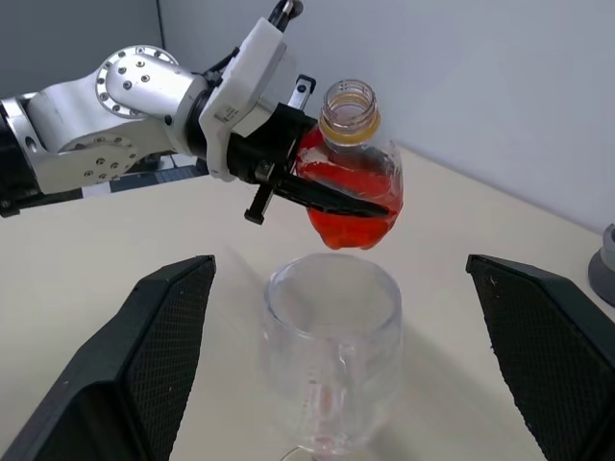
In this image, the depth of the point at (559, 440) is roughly 68 mm.
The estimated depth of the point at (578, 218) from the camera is 592 mm.
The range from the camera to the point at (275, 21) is 215 mm.
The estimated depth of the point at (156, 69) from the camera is 242 mm.
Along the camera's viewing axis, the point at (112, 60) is 244 mm out.
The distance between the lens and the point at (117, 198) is 613 mm.
